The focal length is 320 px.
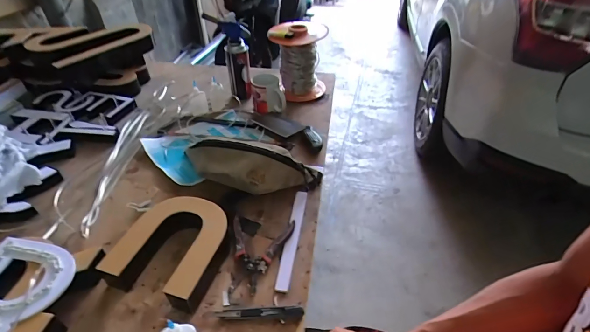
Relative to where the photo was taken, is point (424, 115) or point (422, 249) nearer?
point (422, 249)

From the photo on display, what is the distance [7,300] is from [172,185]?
325 millimetres

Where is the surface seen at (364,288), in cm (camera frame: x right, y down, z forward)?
(29.3, 52.0, 136.6)

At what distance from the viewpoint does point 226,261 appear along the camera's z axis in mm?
575

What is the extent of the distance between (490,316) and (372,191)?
4.658 feet

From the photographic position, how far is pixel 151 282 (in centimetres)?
55.4

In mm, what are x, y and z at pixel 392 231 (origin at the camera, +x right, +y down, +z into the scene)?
(491, 329, 1625)

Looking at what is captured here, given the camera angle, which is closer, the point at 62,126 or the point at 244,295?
the point at 244,295

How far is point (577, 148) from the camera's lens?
3.524 ft

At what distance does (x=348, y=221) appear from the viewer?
1.644m

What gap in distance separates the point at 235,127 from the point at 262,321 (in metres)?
0.529

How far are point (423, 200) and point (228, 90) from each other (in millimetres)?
1303

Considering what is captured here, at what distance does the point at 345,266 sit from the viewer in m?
1.446

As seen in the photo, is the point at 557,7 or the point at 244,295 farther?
the point at 557,7

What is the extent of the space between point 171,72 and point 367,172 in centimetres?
123.0

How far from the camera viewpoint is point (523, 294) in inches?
15.42

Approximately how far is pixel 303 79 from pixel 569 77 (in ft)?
2.852

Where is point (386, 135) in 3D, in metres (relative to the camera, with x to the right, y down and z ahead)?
(0.627, -0.207, 2.223)

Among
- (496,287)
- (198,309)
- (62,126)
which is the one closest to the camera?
(496,287)

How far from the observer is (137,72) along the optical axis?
104.9 centimetres

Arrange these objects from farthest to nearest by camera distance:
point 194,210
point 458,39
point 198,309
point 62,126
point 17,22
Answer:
point 17,22 → point 458,39 → point 62,126 → point 194,210 → point 198,309

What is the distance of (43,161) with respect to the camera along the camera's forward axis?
0.789 meters

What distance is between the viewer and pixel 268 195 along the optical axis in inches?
27.59
